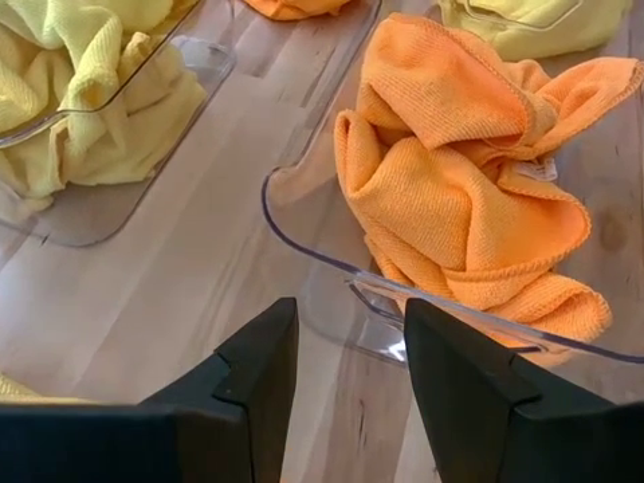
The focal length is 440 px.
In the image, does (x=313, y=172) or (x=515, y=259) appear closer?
(x=515, y=259)

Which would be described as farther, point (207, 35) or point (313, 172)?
point (207, 35)

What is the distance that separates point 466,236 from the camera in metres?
0.237

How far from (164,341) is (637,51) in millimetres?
486

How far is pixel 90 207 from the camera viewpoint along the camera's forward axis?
306 mm

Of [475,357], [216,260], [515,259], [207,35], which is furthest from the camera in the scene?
[207,35]

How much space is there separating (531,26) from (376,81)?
0.222 metres

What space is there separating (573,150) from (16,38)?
1.305 feet

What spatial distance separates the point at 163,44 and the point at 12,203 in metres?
0.143

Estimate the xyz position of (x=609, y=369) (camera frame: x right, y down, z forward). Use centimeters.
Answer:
(16.6, 7.4, 25.0)

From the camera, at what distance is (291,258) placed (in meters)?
0.287

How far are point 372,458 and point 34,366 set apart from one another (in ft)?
0.647

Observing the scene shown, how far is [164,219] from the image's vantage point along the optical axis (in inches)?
11.88

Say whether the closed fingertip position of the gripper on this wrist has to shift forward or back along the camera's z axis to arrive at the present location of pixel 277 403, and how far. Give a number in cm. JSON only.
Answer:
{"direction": "back", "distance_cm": 3.1}

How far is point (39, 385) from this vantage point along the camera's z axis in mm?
240

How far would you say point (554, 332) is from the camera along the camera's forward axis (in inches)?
8.51

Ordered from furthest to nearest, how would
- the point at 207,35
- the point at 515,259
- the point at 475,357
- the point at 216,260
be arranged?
the point at 207,35, the point at 216,260, the point at 515,259, the point at 475,357

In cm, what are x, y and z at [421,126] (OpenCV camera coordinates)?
(5.6, -6.4, 24.4)

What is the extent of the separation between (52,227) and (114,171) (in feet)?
0.188

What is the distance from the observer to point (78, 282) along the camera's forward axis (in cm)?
27.5

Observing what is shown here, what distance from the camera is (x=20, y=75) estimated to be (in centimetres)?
25.9

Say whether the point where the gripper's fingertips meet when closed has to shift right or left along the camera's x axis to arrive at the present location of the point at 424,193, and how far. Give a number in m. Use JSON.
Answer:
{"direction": "right", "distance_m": 0.047}

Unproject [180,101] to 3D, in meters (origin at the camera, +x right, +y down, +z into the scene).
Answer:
(-0.108, -0.106, 0.329)

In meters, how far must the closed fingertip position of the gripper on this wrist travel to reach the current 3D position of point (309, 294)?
0.166

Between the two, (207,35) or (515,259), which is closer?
(515,259)

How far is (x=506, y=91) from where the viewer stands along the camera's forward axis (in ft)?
0.777

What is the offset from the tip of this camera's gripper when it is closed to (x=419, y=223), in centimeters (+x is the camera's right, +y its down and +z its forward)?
(4.5, -3.0, 13.0)
